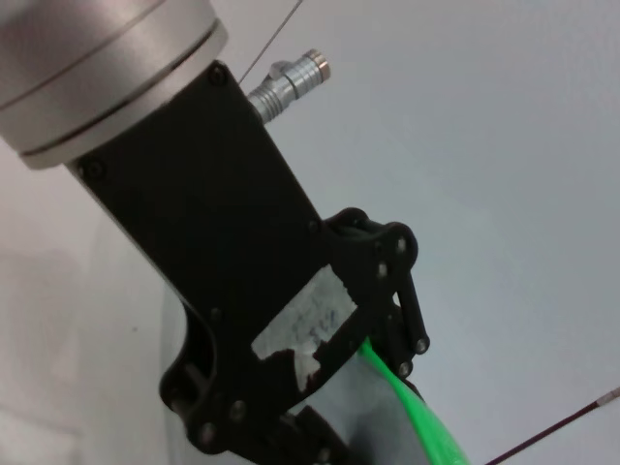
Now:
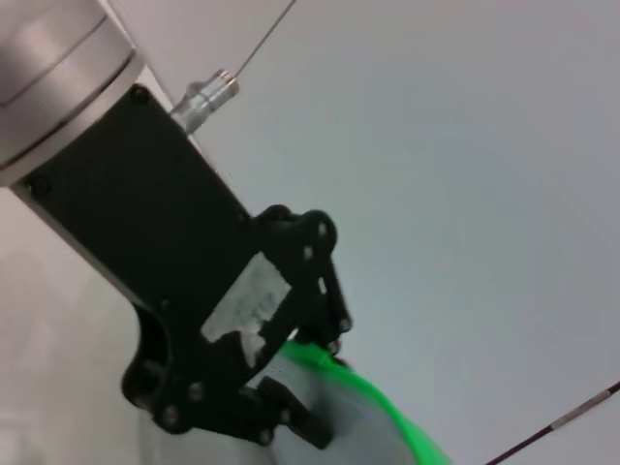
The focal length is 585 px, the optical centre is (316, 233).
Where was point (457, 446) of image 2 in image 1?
[498, 421]
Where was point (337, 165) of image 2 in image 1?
[373, 135]
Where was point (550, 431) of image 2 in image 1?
[596, 407]
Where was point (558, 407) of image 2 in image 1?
[605, 382]
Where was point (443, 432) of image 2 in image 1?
[482, 407]
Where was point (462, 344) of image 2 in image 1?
[504, 318]
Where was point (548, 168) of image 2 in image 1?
[599, 134]
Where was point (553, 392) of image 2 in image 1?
[600, 367]
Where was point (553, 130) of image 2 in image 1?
[605, 94]
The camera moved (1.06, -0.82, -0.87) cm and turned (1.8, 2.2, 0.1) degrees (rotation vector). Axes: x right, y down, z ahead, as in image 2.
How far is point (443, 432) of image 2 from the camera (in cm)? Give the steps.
In image 1: (482, 407)
Lens distortion: small
Corrected for the turn = (482, 407) rotated by (-1.8, -2.2, -0.1) degrees = (460, 425)
Disparity in x = 460 - 443 = 17 px
Pixels from centre = 460 - 316 = 144 px
Depth = (focal length × move right - pixels from centre × move ahead) / disparity = (585 × 1.06 - 144 × (-0.87)) / 17 = (620.1 - (-125.28)) / 17 = 745.38 / 17 = 43.8 cm
